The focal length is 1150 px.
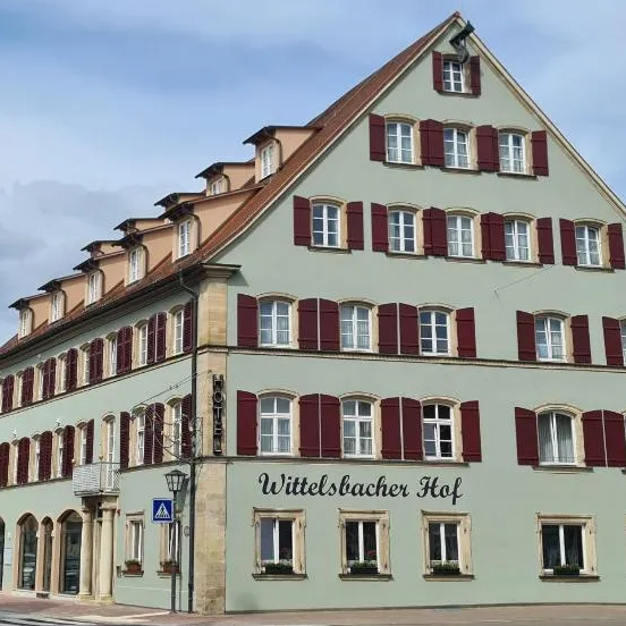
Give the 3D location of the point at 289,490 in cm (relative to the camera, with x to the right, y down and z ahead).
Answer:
(-69, 526, 3409)

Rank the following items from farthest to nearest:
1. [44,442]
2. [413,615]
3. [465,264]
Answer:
[44,442] → [465,264] → [413,615]

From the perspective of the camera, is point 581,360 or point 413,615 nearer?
point 413,615

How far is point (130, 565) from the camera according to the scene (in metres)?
37.4

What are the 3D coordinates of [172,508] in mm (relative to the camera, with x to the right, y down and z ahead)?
(-4075, 5691, 33443)

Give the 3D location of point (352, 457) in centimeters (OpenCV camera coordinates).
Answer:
(119, 440, 3504)

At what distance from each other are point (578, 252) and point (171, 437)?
1541 cm

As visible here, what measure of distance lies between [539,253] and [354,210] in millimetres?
6779

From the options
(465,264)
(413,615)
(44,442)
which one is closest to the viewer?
(413,615)

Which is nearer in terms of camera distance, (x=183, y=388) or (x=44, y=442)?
(x=183, y=388)

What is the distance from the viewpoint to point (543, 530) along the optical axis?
36646 millimetres

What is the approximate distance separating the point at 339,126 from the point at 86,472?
15.0 metres

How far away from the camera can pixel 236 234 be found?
35090mm

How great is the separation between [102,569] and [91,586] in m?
1.80

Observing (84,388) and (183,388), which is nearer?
(183,388)

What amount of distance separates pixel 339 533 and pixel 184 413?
5973 mm

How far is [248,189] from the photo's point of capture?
39.6 meters

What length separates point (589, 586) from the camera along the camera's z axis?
36295mm

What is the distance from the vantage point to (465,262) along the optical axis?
3797 centimetres

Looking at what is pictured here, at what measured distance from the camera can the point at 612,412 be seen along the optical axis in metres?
38.4

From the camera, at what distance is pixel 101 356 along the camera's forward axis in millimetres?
42351

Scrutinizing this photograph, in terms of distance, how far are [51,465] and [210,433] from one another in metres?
13.9

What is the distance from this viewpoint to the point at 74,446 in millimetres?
43551
